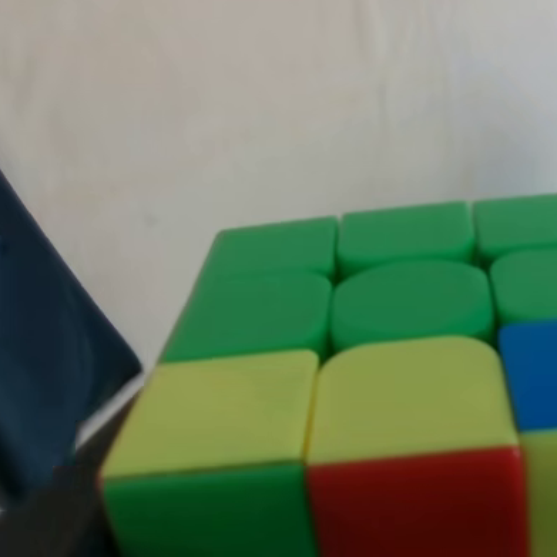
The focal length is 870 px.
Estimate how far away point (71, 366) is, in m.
0.32
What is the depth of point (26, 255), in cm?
31.1
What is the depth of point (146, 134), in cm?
36.0
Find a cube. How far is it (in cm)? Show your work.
Position in the image: (415, 299)
Edge pixels: (332, 309), (490, 298)
Apparent size = √((490 − 332)² + (309 − 298)²) = 158 px
Physical size ≈ 1.8 cm
Distance = focal length × physical size ÷ apparent size = 870 × 1.8 ÷ 158 = 9.9 cm
